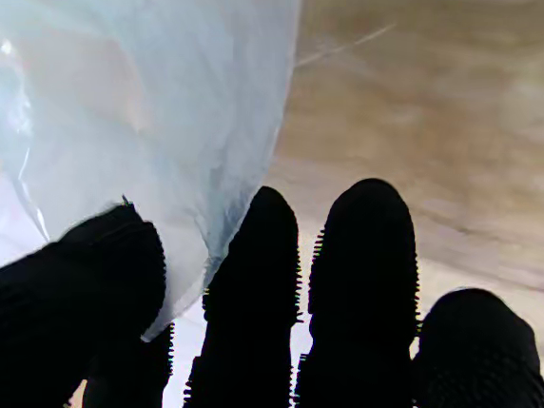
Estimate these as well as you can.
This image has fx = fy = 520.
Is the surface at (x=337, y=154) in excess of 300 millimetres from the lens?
no
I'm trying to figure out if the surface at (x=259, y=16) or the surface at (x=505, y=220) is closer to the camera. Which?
the surface at (x=259, y=16)
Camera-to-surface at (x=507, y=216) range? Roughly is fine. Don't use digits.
one hundred eighteen millimetres
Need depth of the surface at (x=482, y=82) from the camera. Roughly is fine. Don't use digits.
eighty-four millimetres
